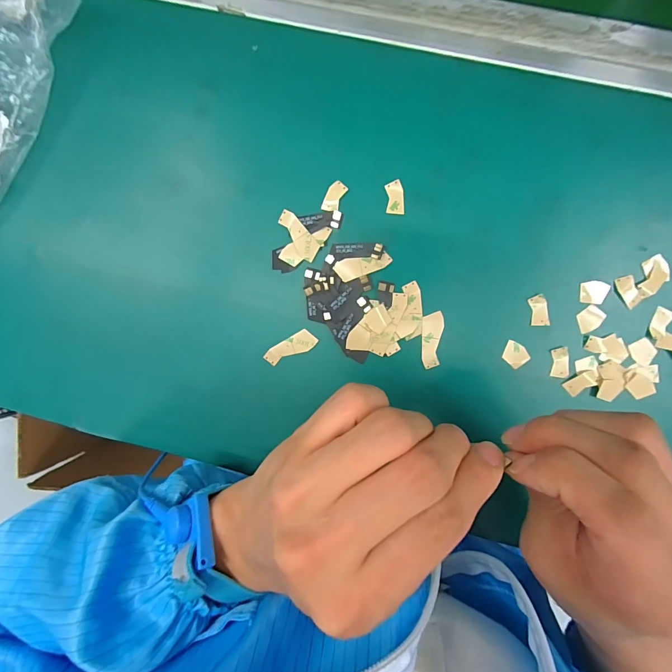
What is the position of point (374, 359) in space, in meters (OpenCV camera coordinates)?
(0.026, 0.016, 0.248)

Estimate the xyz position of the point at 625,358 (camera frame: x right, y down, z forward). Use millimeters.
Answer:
(187, 15, 236)

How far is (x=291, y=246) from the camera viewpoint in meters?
0.24

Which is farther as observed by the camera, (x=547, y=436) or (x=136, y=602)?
(x=136, y=602)

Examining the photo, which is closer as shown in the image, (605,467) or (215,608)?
(605,467)

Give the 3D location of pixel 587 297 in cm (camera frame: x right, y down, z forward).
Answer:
(16.1, -2.5, 23.5)

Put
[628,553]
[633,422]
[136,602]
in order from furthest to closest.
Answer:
[136,602] → [633,422] → [628,553]

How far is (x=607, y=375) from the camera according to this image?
0.24 metres

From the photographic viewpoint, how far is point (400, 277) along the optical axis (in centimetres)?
24.3

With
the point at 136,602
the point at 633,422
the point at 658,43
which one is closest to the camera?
the point at 633,422

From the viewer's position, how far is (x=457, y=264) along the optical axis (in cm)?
24.1

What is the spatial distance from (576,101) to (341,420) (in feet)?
0.81

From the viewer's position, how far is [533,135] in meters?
0.23

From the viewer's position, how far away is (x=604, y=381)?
236 mm

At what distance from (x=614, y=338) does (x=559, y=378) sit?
1.66 inches

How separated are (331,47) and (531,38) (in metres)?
0.13

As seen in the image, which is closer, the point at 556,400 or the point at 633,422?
the point at 633,422

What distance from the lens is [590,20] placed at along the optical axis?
0.737ft

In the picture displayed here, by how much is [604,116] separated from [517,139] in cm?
5.1

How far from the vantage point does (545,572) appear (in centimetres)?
15.7

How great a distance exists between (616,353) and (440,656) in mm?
203

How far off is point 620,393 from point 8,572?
36.3 cm

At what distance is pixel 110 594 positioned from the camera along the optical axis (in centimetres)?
17.0
